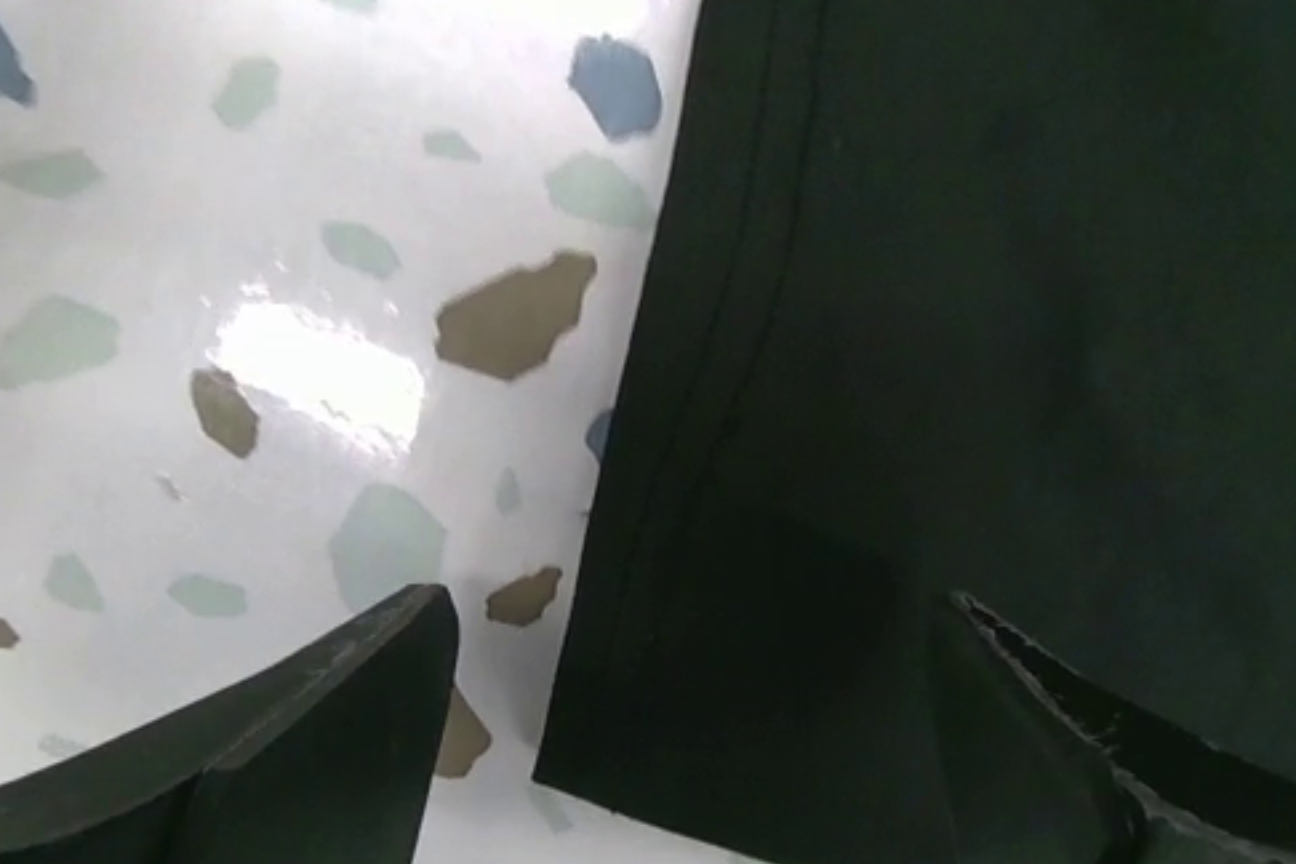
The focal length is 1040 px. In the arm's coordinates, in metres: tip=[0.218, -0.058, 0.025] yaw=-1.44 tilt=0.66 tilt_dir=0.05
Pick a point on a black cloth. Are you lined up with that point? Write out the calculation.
Black cloth: at (1116, 265)
Where the gripper would land if it went straight down: (686, 581)
Error right in the image ≈ 0.066 m
Error up in the image ≈ 0.049 m
Image right, in the arm's axes = (cos(yaw), sin(yaw)) = (cos(-1.44), sin(-1.44)) = (0.130, -0.991)
Image up, in the arm's axes = (-sin(yaw), cos(yaw)) = (0.991, 0.130)
Move = error right × image right + error up × image up = 0.066 × (0.130, -0.991) + 0.049 × (0.991, 0.130) = (0.057, -0.059) m
Target = tip + move = (0.218, -0.058) + (0.057, -0.059) = (0.275, -0.117) m
Length of the move = √(0.057² + (-0.059)²) = 0.082 m
Lined up (within 0.02 m)? 0.082 ≥ 0.02, so no
